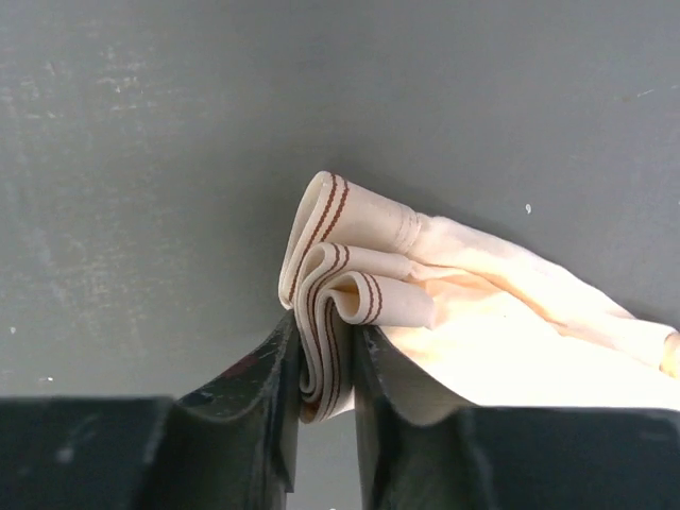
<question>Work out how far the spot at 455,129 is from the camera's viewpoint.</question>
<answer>Around 14.1 centimeters</answer>
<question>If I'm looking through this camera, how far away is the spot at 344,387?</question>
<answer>Around 12.8 centimeters</answer>
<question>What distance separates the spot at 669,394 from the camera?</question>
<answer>Around 20.0 centimeters</answer>
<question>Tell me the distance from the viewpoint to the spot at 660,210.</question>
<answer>Around 18.1 centimeters</answer>
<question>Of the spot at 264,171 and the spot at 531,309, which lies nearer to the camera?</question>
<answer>The spot at 264,171</answer>
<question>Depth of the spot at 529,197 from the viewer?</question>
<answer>Around 16.0 centimeters</answer>
